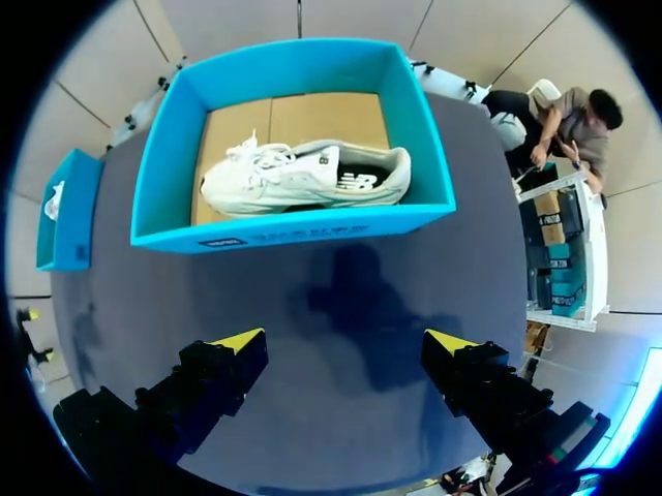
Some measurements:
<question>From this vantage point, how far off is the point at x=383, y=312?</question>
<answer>It's roughly 32.9 cm from the lens.</answer>
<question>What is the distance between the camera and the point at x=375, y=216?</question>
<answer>20.1 cm.</answer>
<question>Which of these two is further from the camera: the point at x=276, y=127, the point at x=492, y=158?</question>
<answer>I think the point at x=492, y=158.</answer>
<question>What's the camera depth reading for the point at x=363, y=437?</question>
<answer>It's about 30.7 cm away.</answer>
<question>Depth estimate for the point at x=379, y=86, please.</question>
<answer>Its depth is about 32.7 cm.</answer>
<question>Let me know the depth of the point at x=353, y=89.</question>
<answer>Roughly 33.6 cm.</answer>
